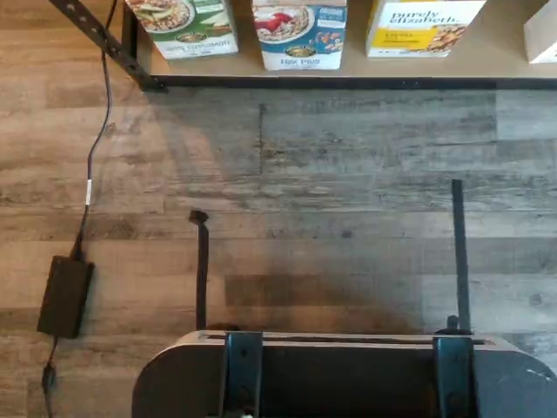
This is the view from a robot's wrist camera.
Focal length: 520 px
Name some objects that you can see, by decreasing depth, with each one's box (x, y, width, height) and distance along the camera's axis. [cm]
- black power adapter: [37, 256, 57, 83], 95.3 cm
- wooden shelf: [138, 0, 419, 87], 86.8 cm
- green oatmeal box: [126, 0, 112, 59], 77.7 cm
- white and yellow box: [366, 0, 120, 57], 75.3 cm
- blue oatmeal box: [252, 0, 95, 71], 75.2 cm

